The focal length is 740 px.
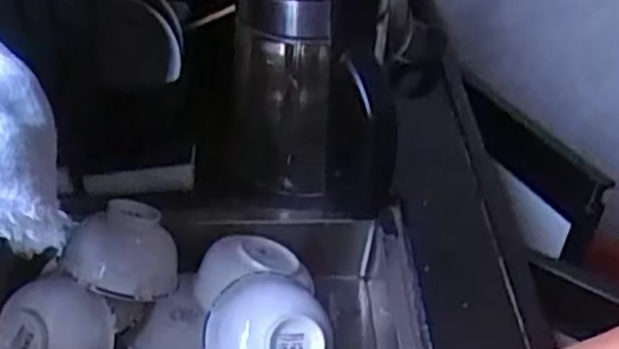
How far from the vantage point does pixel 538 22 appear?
129.2 cm

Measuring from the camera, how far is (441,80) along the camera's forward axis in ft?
3.28

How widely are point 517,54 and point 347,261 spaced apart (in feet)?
2.29

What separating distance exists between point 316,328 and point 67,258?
22.4cm

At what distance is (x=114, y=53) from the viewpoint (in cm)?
68.9

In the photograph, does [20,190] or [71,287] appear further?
[71,287]

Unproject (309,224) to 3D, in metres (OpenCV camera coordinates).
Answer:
(-0.002, 0.049, 0.724)

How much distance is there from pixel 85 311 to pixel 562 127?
1033mm

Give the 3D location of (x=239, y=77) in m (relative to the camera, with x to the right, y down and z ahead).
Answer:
(-0.080, -0.108, 0.835)

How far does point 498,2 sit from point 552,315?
59.1 cm

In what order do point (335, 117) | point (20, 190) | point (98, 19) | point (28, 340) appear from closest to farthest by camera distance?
point (20, 190) → point (28, 340) → point (98, 19) → point (335, 117)

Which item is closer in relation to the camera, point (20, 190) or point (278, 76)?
point (20, 190)

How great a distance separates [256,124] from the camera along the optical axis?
847 millimetres

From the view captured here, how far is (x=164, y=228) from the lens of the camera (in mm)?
679

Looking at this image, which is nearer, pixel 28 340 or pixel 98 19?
pixel 28 340

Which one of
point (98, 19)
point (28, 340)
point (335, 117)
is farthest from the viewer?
point (335, 117)

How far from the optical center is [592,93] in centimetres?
136.4

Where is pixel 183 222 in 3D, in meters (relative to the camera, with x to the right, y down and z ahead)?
(-0.125, 0.047, 0.717)

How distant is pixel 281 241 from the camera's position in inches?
27.98

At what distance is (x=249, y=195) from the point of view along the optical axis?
75.6 centimetres

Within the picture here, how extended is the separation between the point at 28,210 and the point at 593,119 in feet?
4.01

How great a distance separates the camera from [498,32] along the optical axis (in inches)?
49.98

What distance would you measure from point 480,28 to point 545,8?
0.362 feet
